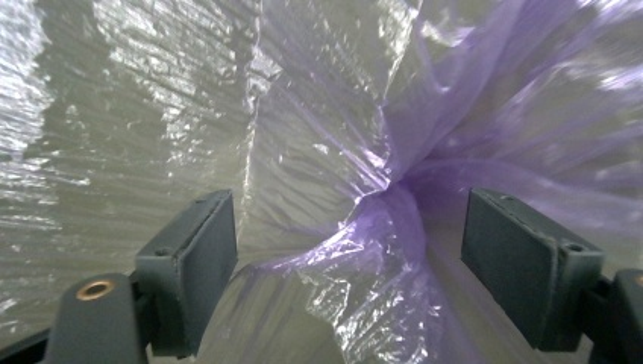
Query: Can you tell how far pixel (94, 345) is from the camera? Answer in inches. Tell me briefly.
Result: The z-distance from the camera to pixel (94, 345) is 1.9 in.
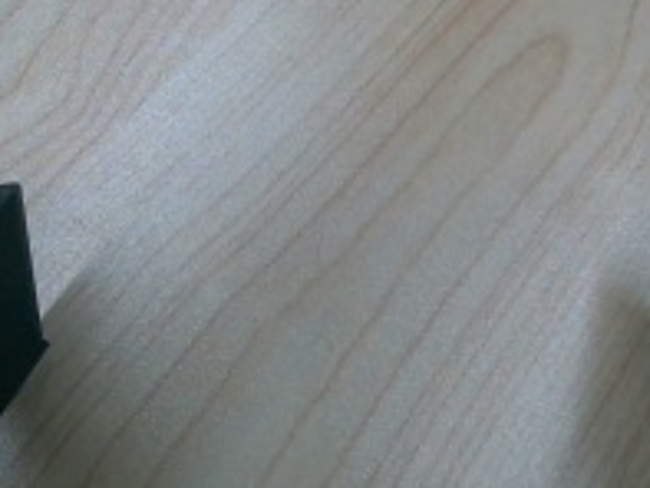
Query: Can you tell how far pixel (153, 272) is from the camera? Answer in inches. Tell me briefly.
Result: The z-distance from the camera to pixel (153, 272) is 4.1 in.
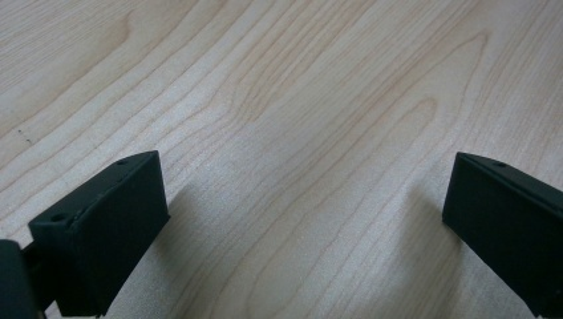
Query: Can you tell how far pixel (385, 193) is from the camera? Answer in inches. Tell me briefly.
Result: The z-distance from the camera to pixel (385, 193) is 3.9 in.
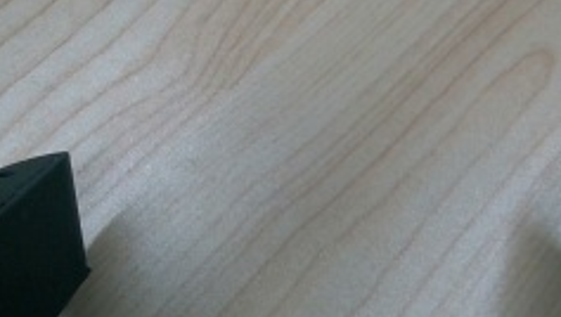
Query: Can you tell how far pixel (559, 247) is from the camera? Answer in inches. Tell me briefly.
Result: The z-distance from the camera to pixel (559, 247) is 3.8 in.
